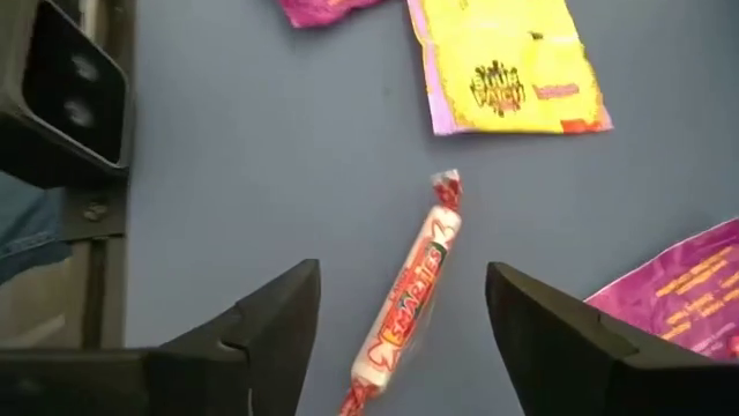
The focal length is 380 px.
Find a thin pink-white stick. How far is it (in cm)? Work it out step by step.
Position in the image: (412, 296)
Edges: (390, 289), (429, 306)
Apparent span = √((429 - 390)² + (306 - 289)²) = 43 px
Physical span ≈ 1.3 cm
Depth = focal length × physical span / apparent span = 380 × 1.3 / 43 = 11.5 cm
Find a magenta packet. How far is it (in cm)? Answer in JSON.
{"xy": [681, 288], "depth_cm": 13.2}
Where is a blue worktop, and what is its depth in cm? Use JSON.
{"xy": [254, 173], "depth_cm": 14.3}
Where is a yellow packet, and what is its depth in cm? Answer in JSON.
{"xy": [505, 64], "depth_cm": 15.7}
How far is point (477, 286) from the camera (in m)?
0.133
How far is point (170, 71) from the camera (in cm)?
15.7
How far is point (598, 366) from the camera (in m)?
0.062
